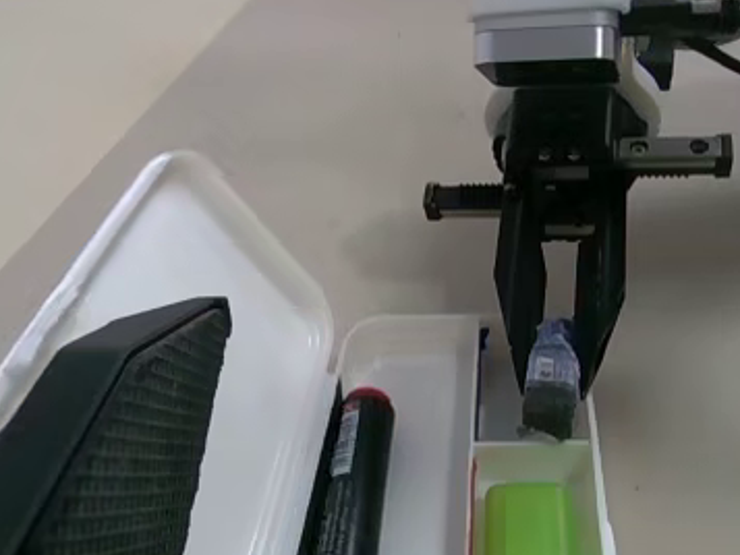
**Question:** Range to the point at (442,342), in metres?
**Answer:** 0.301 meters.

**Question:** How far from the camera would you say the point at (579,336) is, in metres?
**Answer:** 0.256 meters.

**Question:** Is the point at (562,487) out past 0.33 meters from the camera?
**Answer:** No.

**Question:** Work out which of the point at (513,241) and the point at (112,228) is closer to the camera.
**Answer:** The point at (112,228).

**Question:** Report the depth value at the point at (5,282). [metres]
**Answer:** 0.386 meters.

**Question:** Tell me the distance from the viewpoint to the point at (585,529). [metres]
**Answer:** 0.223 meters.

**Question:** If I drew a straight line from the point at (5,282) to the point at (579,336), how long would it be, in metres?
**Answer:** 0.265 meters.

